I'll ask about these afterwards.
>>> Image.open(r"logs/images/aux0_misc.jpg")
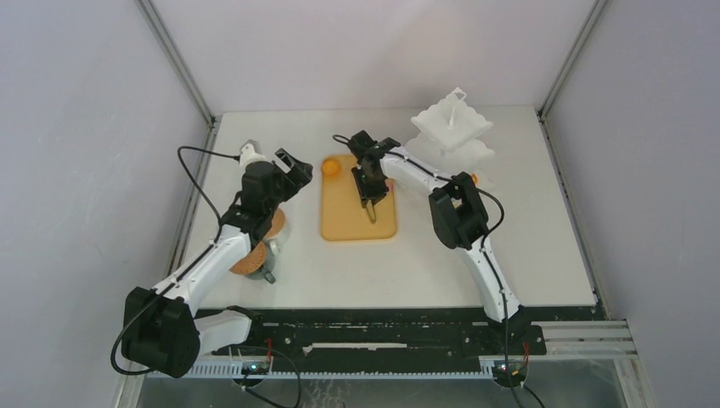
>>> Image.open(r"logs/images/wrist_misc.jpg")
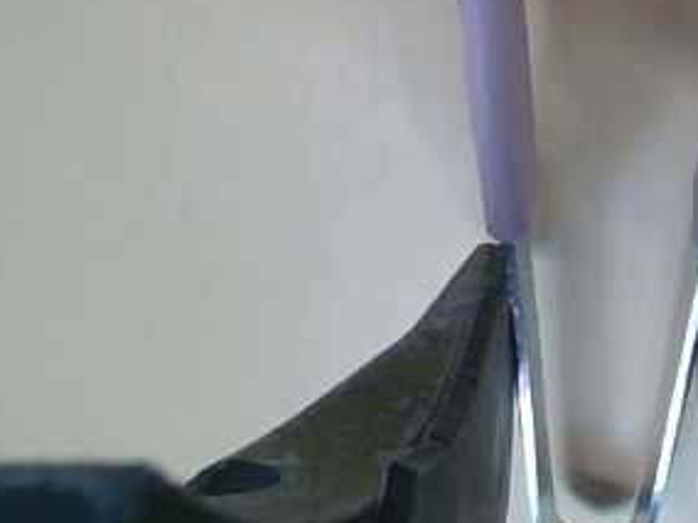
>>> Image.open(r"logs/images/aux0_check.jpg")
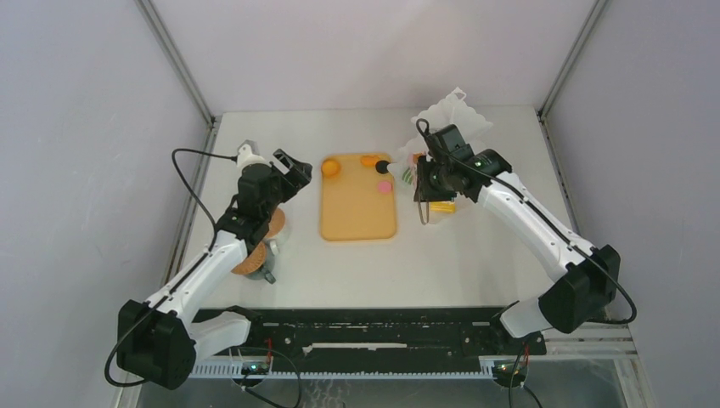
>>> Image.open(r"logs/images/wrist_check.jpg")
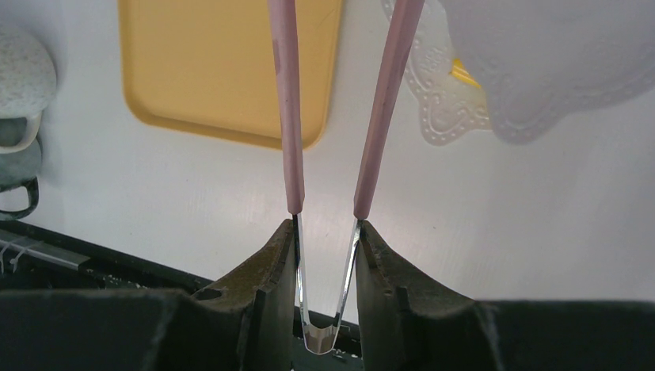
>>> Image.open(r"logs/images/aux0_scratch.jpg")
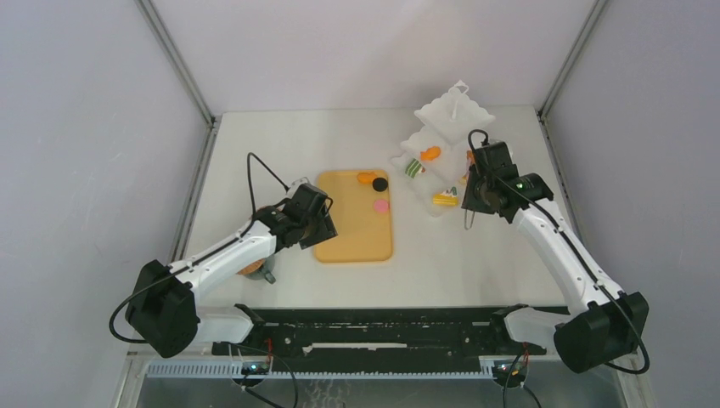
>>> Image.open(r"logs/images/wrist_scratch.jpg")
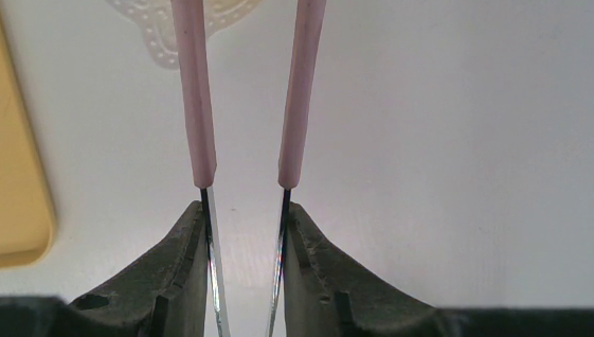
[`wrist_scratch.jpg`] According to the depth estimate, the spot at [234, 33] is 30.2 cm from the camera.
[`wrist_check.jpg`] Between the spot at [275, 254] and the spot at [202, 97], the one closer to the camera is the spot at [275, 254].
